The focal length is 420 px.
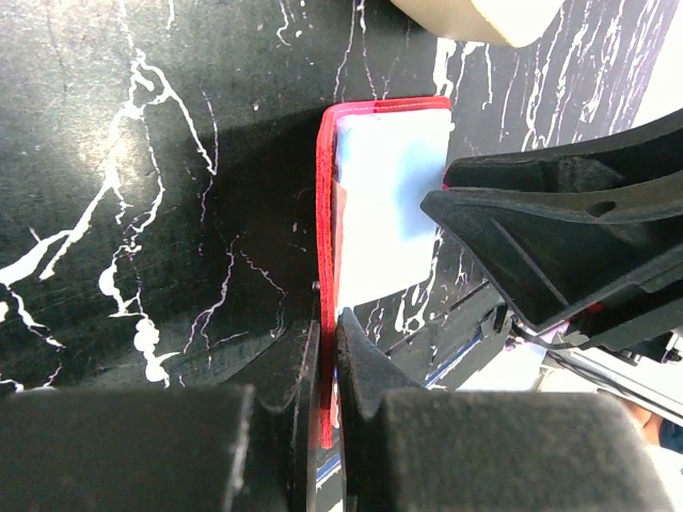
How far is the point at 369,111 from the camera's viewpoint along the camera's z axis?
0.175 meters

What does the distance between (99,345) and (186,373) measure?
0.039 meters

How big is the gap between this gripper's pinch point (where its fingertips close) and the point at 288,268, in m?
0.041

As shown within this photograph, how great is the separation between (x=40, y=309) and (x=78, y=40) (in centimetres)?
7.2

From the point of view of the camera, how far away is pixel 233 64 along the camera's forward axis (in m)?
0.129

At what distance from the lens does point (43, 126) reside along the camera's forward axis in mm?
100

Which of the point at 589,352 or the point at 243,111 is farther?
the point at 589,352

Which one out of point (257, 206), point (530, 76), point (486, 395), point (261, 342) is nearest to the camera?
point (486, 395)

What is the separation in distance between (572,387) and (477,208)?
2.540ft

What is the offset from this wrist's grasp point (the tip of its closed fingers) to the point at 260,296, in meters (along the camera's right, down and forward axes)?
(-0.029, -0.003, 0.028)

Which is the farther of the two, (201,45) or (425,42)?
(425,42)

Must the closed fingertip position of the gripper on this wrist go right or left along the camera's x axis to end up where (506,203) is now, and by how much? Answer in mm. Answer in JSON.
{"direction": "right", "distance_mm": 73}

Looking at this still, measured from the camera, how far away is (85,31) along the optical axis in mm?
99

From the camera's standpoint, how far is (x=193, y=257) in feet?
0.477

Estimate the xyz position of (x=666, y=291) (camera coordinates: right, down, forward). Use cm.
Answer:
(12.3, 1.2, 15.3)

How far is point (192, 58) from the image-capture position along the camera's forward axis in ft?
0.393

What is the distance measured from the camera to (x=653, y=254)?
0.141 m

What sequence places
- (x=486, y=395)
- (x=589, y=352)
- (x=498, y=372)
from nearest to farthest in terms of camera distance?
1. (x=486, y=395)
2. (x=498, y=372)
3. (x=589, y=352)

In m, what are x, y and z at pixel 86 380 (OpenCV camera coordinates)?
(-0.080, 0.039, 0.134)

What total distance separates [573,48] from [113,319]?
371 mm

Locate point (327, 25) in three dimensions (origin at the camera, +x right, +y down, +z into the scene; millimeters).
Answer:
(-3, -84, 149)

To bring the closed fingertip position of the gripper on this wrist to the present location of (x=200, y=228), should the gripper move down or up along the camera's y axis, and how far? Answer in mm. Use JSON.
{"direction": "up", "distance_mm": 29}

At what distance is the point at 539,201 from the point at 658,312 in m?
0.058

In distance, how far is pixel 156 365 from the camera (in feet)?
0.495

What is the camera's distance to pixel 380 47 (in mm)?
172

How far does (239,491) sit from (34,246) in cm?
10.4
